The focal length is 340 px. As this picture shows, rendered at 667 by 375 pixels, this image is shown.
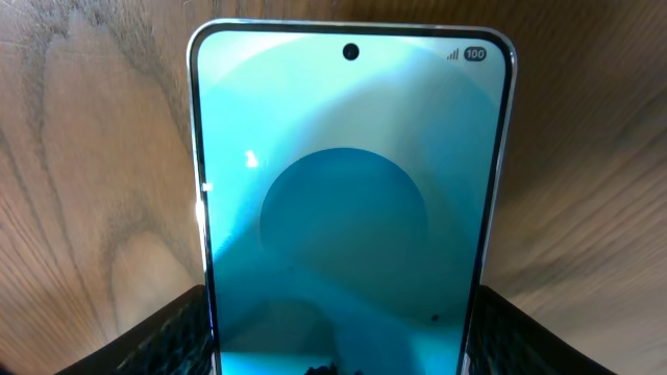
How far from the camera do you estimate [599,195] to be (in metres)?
0.175

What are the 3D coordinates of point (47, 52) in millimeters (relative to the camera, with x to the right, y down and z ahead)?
(-102, -48, 118)

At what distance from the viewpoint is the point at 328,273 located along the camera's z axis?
8.6 cm

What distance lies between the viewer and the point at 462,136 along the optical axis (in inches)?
2.99

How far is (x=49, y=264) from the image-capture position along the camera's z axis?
8.04 inches

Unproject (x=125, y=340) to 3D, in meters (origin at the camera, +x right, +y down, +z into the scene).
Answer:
(-0.040, 0.029, 0.063)

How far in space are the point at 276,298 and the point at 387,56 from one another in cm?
6.5

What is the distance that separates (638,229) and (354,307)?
204mm

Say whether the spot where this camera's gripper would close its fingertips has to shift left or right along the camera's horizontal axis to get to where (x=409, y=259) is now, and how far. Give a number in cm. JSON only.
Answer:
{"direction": "right", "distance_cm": 1.9}

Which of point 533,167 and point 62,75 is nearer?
point 62,75

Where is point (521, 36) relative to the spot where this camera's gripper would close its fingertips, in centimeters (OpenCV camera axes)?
(6.6, -8.7, 2.3)

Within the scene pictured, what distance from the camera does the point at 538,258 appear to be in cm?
21.6

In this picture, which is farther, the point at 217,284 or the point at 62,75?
the point at 62,75

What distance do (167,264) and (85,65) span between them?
126mm

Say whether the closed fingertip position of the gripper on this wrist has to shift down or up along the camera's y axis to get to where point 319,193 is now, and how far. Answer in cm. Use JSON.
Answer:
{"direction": "up", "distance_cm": 3.3}

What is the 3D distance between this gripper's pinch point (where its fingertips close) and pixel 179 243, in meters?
0.132

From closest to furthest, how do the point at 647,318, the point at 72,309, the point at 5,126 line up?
the point at 5,126 < the point at 72,309 < the point at 647,318

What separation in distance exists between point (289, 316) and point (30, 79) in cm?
13.0

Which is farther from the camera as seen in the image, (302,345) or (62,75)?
(62,75)

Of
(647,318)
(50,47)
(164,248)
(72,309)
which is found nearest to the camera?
(50,47)

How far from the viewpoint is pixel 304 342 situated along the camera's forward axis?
92 millimetres

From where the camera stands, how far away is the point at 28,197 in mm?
165

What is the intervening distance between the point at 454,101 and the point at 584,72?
0.092 metres

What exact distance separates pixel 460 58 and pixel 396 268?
5.1cm

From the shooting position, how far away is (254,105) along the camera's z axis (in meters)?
0.075

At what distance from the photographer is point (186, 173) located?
0.517 ft

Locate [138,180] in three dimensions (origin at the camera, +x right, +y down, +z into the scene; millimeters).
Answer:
(-94, -4, 160)
